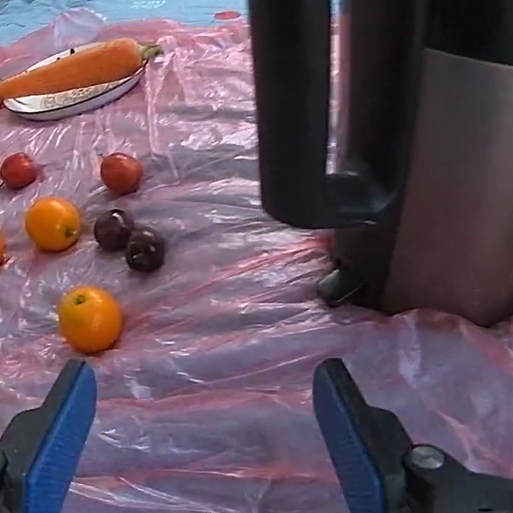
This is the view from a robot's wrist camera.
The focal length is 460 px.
**What's the orange at [87, 312]'s width? Roughly is fine.**
About 0.04 metres

**Which lies at a shorter distance from the camera: the pink plastic sheet at [207, 449] or the orange at [87, 312]?**
The pink plastic sheet

